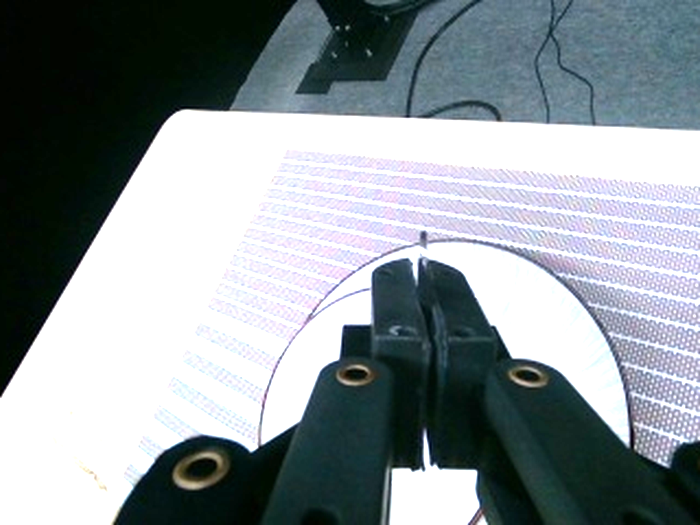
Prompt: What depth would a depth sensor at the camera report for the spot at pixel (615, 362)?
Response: Roughly 196 mm from the viewpoint.

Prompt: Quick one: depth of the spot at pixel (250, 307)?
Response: The depth is 357 mm.

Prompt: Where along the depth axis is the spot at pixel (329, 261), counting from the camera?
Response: The camera is 338 mm from the spot at pixel (329, 261).

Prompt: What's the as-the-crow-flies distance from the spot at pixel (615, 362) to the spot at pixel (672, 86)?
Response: About 1080 mm apart.

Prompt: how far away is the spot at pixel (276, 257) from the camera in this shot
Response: Somewhere near 366 mm.

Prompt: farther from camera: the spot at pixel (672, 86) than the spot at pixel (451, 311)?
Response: Yep

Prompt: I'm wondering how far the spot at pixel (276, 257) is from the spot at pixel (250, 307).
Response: Around 43 mm.

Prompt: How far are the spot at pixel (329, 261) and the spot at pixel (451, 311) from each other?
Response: Somewhere around 254 mm.

